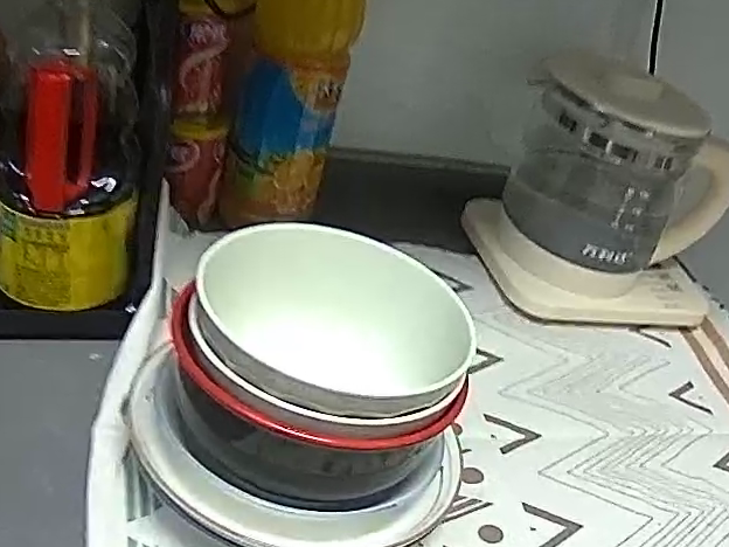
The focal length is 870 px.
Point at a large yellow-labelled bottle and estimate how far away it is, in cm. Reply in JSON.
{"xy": [310, 9], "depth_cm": 58.6}
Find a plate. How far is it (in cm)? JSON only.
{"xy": [290, 537], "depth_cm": 44.1}
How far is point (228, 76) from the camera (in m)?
0.650
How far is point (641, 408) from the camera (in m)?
0.657
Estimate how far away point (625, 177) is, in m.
0.639
